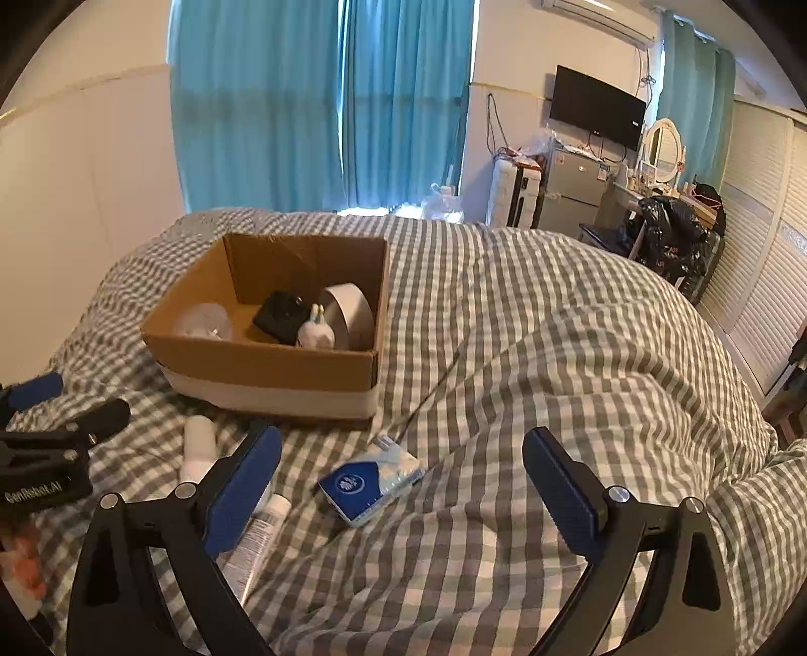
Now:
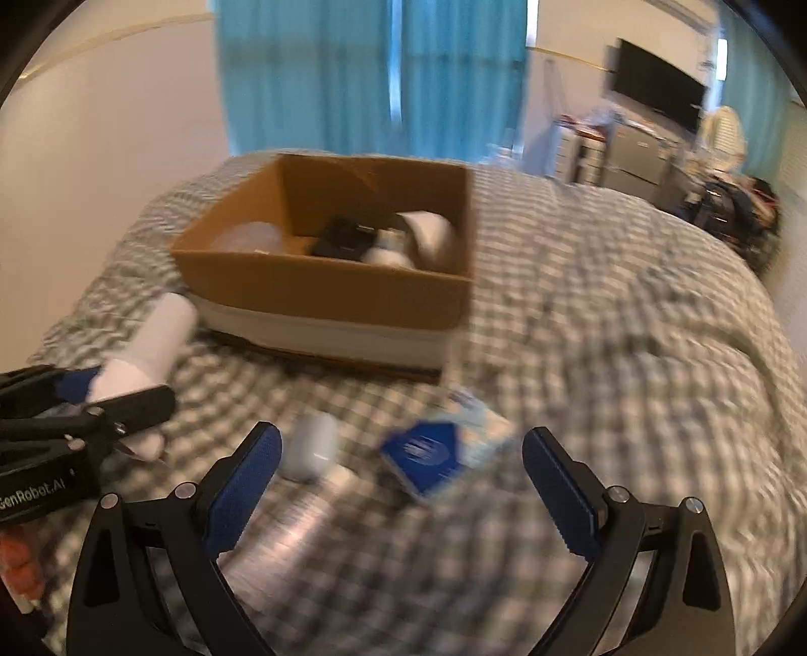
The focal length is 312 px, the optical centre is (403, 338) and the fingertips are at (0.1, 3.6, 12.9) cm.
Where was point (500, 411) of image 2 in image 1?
[412, 450]
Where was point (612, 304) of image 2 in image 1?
[514, 348]
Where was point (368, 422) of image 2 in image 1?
[310, 464]
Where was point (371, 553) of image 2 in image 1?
[318, 565]
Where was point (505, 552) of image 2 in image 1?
[414, 557]
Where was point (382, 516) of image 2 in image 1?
[324, 537]
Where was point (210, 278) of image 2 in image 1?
[174, 356]
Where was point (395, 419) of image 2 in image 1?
[330, 460]
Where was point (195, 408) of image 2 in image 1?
[168, 459]
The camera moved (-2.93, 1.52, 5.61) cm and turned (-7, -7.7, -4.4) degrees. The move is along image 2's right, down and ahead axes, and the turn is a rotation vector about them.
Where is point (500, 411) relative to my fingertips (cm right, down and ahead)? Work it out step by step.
Same point in image 1: (412, 450)
Lens distortion: too large to triangulate
Estimated depth ≈ 21.1 cm
Right of the camera ≈ 6.9 cm
Down from the camera ≈ 5.1 cm
Offset = (right, down, depth) − fingertips = (6.9, 5.1, 21.1) − (0.1, 3.6, 12.9) = (6.8, 1.5, 8.2) cm
If I closed now, would that point be between the fingertips? no
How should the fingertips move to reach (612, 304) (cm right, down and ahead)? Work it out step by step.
Same point in image 1: (514, 348)
Lens distortion: too large to triangulate
Estimated depth ≈ 23.3 cm
Right of the camera ≈ 18.7 cm
Down from the camera ≈ -3.1 cm
Offset = (right, down, depth) − fingertips = (18.7, -3.1, 23.3) − (0.1, 3.6, 12.9) = (18.6, -6.7, 10.4) cm
If I closed now, would that point be between the fingertips? no
